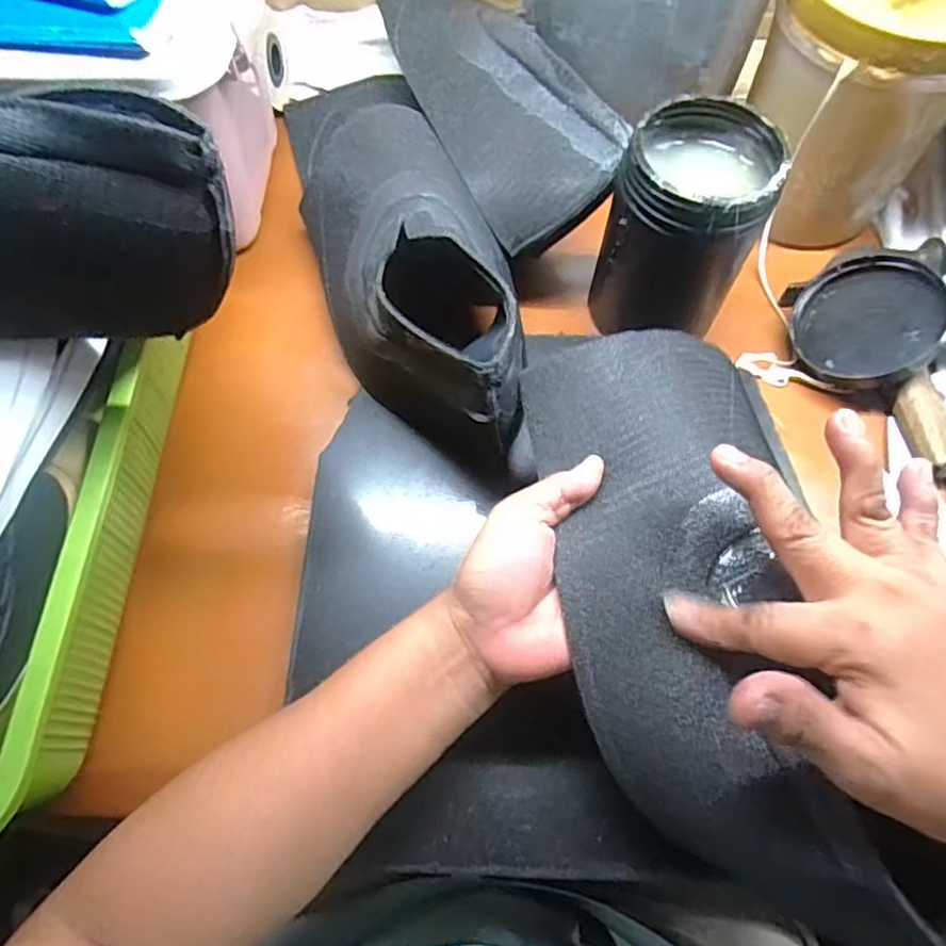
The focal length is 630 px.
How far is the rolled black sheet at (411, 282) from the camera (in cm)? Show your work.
Endpoints: (377, 77), (494, 480)
Real size ~ 27.4 cm
Size in the image = sqrt((494 - 377)**2 + (480 - 77)**2) = 420 px
Depth = focal length * real size / size in the image = 630 * 27.4 / 420 = 41.1 cm
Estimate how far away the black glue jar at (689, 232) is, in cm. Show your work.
Endpoints: (727, 98), (649, 330)
Real size ~ 16.2 cm
Size in the image = sqrt((727 - 649)**2 + (330 - 98)**2) = 245 px
Depth = focal length * real size / size in the image = 630 * 16.2 / 245 = 41.7 cm
